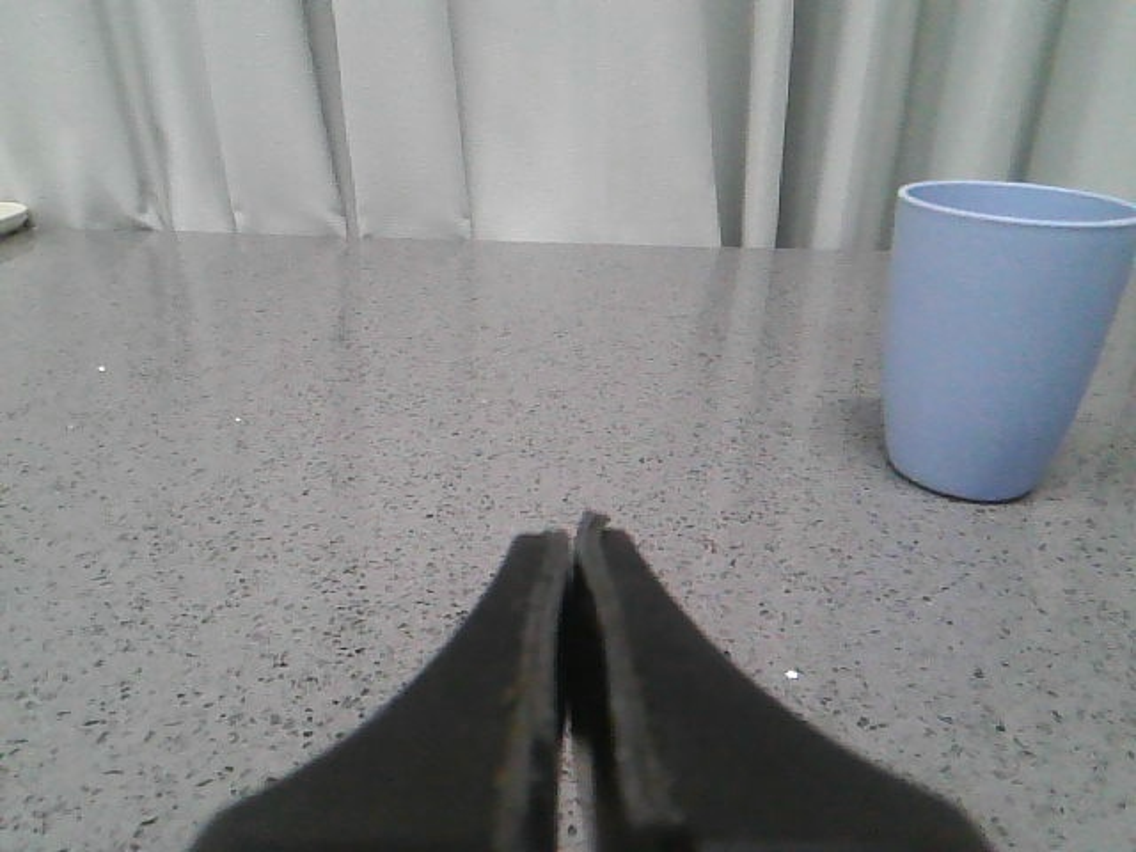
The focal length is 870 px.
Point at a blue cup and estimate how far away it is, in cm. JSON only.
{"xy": [1003, 338], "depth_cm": 28.5}
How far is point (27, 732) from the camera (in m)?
0.208
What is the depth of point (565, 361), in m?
0.443
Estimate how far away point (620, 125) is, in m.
0.644
